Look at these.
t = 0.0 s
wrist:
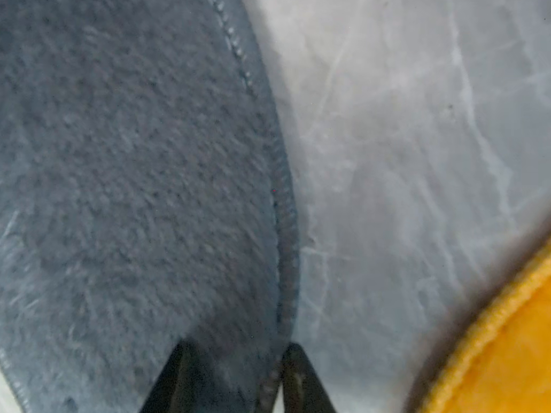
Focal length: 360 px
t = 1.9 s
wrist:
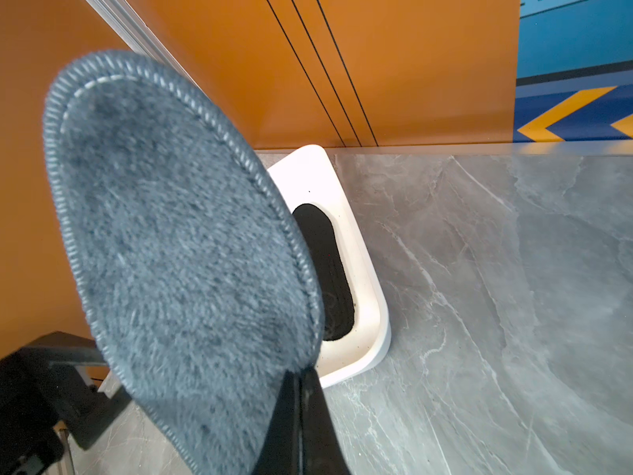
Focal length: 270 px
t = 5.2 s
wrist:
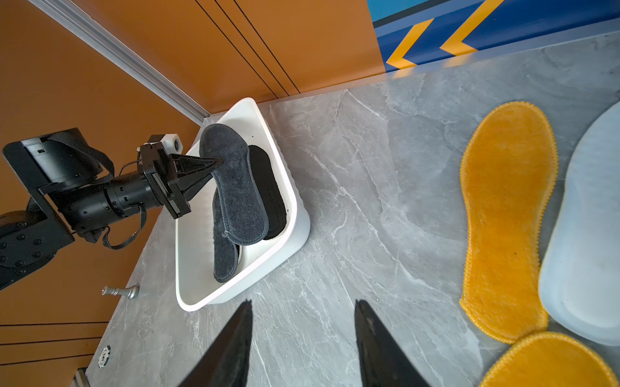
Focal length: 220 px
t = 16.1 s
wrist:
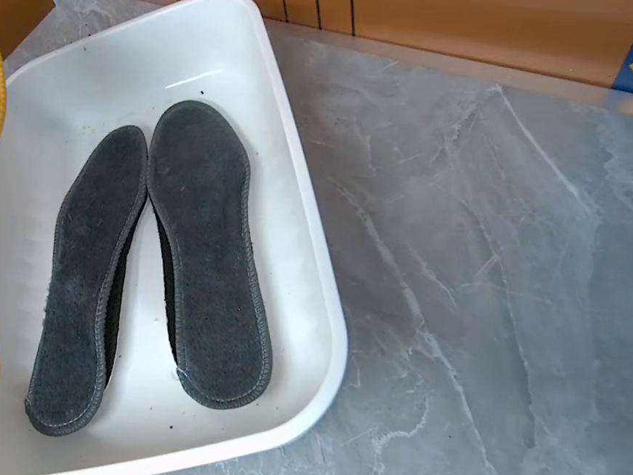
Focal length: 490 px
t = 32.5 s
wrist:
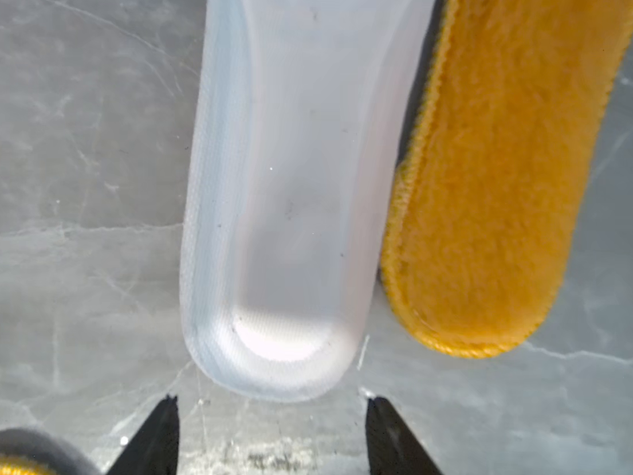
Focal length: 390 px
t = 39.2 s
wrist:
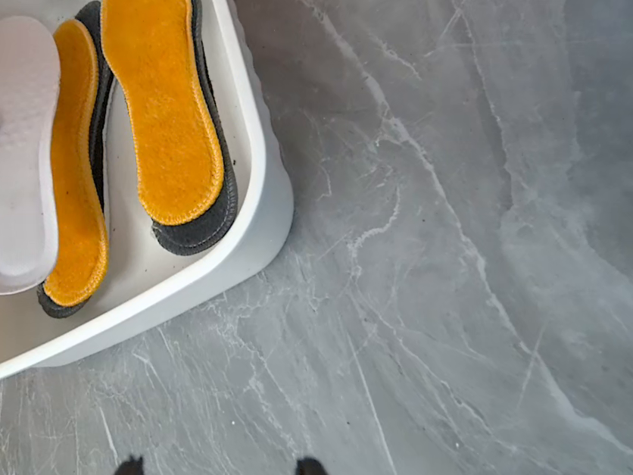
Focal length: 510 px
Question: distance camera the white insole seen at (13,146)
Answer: 0.309 m

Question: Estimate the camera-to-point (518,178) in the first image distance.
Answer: 0.097 m

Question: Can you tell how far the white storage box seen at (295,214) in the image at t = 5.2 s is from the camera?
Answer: 0.285 m

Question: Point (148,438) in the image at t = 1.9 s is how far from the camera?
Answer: 0.421 m

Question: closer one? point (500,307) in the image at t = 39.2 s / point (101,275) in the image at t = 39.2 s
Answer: point (500,307) in the image at t = 39.2 s

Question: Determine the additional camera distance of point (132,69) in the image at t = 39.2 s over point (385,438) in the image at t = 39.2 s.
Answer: 0.086 m

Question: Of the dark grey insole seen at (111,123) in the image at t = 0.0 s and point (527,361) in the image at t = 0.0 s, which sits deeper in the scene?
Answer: point (527,361) in the image at t = 0.0 s

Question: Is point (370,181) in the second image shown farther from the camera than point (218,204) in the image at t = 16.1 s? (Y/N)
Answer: Y

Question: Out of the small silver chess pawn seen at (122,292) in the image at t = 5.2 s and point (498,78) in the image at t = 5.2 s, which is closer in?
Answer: point (498,78) in the image at t = 5.2 s

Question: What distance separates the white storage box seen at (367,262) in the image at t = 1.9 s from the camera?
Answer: 0.302 m

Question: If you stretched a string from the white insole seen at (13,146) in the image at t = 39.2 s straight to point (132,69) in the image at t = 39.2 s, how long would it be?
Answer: 0.099 m

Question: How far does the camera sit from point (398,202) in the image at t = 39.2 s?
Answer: 0.285 m

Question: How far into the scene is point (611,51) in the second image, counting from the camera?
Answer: 0.269 m

